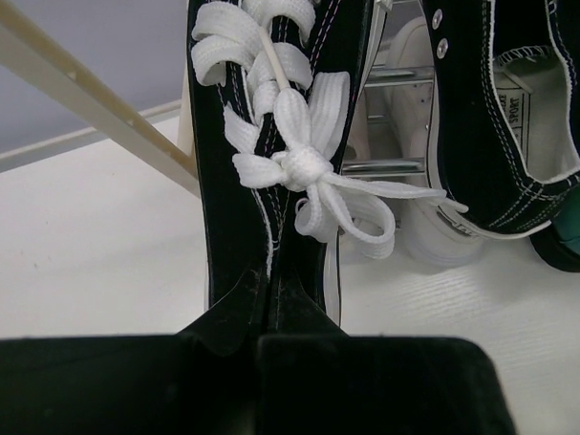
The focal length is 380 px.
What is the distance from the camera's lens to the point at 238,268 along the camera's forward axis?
0.470ft

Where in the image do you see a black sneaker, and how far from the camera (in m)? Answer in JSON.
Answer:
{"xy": [267, 104], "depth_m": 0.122}

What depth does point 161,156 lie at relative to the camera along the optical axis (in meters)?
0.188

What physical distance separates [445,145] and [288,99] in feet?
0.306

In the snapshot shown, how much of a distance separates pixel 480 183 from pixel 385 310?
24.2 centimetres

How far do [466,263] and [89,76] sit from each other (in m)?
0.351

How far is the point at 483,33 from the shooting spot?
0.150m

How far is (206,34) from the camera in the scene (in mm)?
130

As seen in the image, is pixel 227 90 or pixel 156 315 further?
pixel 156 315

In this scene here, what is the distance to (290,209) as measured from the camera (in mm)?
129

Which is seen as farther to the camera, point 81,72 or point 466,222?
point 466,222

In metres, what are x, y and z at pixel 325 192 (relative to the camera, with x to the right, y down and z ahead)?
(0.011, -0.007, 0.113)

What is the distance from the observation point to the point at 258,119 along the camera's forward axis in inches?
4.94

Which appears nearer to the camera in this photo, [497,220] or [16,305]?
[497,220]

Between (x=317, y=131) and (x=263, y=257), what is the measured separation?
48 mm

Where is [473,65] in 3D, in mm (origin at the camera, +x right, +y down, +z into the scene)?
(76, -63, 155)

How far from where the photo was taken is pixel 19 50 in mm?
109

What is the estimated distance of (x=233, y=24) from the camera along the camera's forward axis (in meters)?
0.124
